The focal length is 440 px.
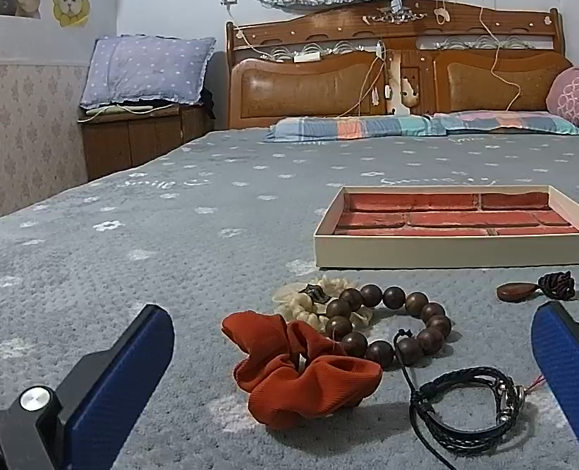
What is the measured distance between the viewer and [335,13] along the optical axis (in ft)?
6.590

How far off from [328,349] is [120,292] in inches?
9.37

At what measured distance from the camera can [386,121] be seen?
5.317ft

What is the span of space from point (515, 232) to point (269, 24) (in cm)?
196.1

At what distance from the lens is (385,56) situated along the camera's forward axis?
1966 millimetres

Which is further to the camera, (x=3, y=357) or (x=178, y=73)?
(x=178, y=73)

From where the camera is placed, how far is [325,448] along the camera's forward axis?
0.216 m

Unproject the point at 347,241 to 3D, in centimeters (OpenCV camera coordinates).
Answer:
(5.8, 0.7, 44.1)

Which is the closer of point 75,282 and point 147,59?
point 75,282

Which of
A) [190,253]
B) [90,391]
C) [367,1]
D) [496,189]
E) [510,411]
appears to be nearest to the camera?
[90,391]

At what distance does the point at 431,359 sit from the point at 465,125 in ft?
5.022

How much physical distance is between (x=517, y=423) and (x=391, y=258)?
0.809 feet

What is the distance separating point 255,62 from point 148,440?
212.7 cm

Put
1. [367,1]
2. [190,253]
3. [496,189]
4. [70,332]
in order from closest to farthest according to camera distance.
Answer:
1. [70,332]
2. [190,253]
3. [496,189]
4. [367,1]

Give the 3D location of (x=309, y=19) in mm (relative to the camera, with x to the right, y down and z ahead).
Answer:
(82, -1097, 2040)

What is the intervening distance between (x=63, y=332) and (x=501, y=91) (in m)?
2.057

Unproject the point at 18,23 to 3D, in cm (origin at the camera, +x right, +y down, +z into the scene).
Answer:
(-121.1, -84.7, 145.3)

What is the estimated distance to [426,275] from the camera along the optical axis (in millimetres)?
417

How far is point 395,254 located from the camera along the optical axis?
0.433 m

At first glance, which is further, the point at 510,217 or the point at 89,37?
the point at 89,37

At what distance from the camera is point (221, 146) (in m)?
1.585

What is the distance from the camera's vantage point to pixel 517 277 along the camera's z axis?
0.386 m

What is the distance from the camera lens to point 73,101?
6.347ft
